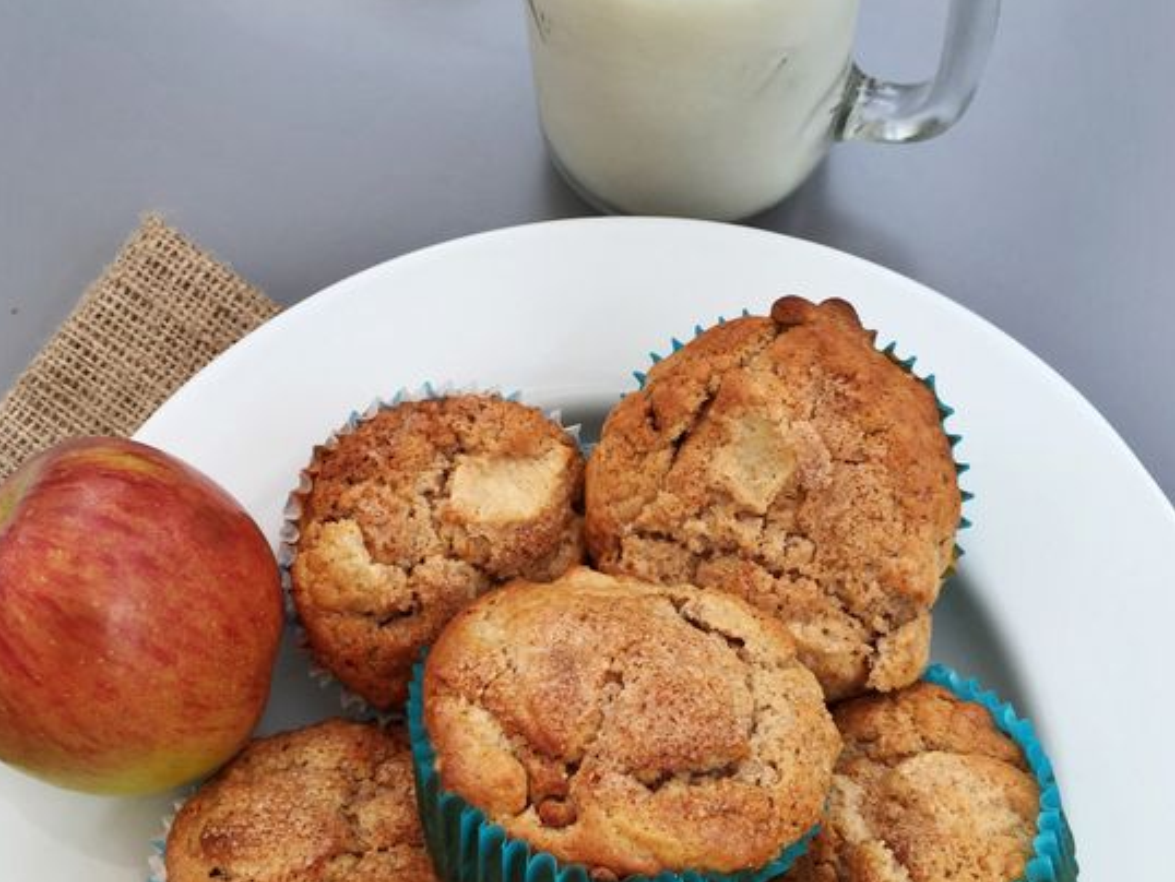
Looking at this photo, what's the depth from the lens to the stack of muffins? The distance from the camera to the stack of muffins is 0.514 meters.
